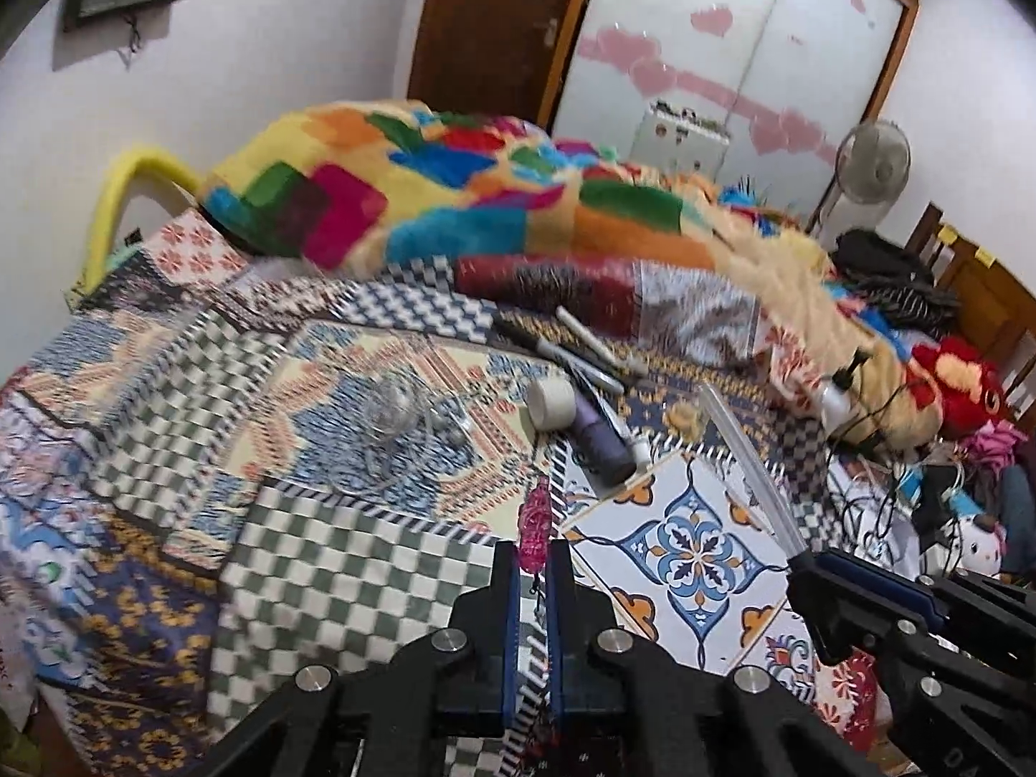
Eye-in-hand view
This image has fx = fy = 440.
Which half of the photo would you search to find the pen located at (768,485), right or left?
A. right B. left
A. right
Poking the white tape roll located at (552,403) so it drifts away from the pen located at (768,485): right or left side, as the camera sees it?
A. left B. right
B. right
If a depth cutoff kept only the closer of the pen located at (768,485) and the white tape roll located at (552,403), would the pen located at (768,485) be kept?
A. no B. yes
B. yes
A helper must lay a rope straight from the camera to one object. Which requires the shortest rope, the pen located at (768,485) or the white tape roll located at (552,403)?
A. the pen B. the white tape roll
A. the pen
